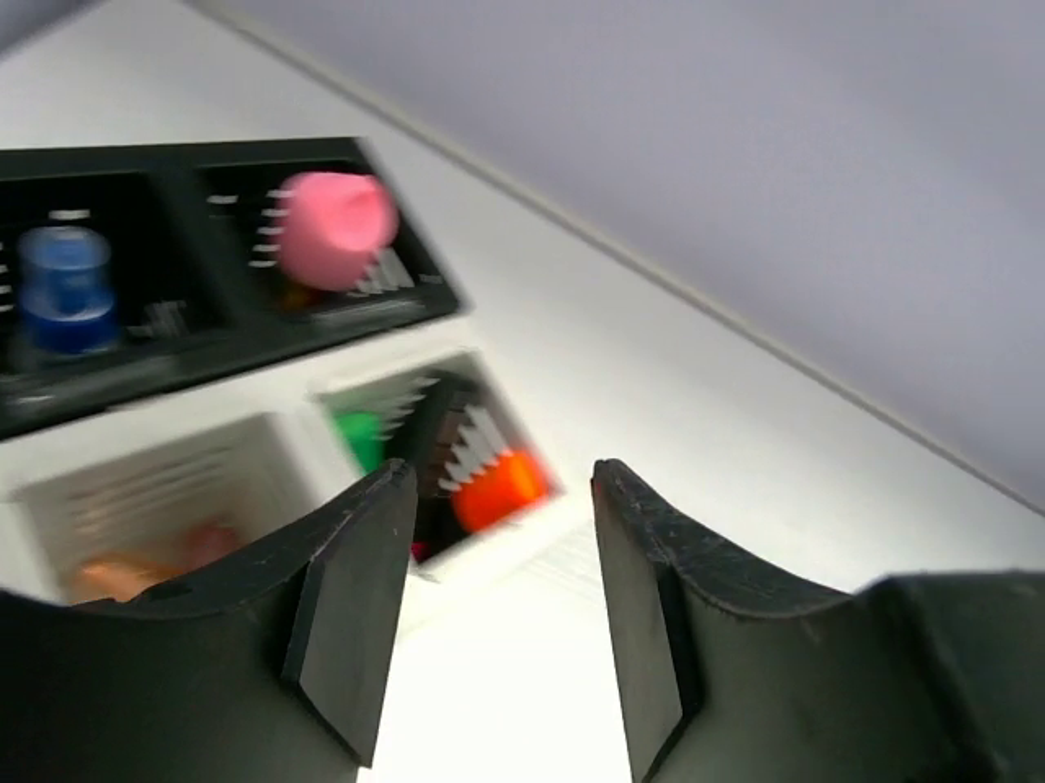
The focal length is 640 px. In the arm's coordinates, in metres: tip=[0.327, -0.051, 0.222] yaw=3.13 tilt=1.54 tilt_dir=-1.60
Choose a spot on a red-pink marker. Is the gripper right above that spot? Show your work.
Red-pink marker: pixel (338, 219)
Spot straight below the gripper: (300, 676)
Gap right in the image ≈ -0.047 m (as if seen from straight overhead; perspective puts the point's pixel right of the landing spot)
Gap up in the image ≈ 0.130 m
Image right, in the arm's axes = (cos(yaw), sin(yaw)) = (cos(3.13), sin(3.13)) = (-1.000, 0.012)
Image up, in the arm's axes = (-sin(yaw), cos(yaw)) = (-0.012, -1.000)
Move = gap right × image right + gap up × image up = -0.047 × (-1.000, 0.012) + 0.130 × (-0.012, -1.000) = (0.045, -0.131) m
Target = tip + move = (0.327, -0.051) + (0.045, -0.131) = (0.372, -0.182) m
Distance to move = √(0.045² + (-0.131)²) = 0.139 m
Lined up (within 0.02 m)? 0.139 ≥ 0.02, so no
